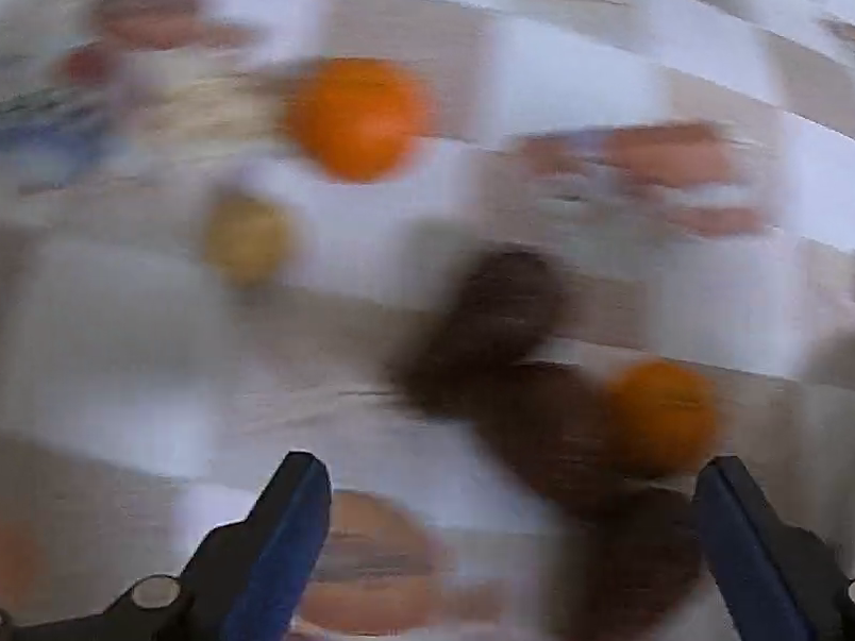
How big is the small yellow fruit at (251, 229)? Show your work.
Actual size ~ 2.5 cm
Opposite edges: (235, 284), (262, 197)
Apparent size = sqrt((262 - 235)**2 + (284 - 197)**2) = 91 px
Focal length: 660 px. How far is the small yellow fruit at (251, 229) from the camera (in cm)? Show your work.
Distance = focal length * actual size / apparent size = 660 * 2.5 / 91 = 18.1 cm
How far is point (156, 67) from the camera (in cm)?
19.4
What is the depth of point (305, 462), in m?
0.109
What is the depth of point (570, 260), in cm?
21.6
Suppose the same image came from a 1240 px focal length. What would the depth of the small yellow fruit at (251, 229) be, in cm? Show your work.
Distance = focal length * actual size / apparent size = 1240 * 2.5 / 91 = 34.1 cm
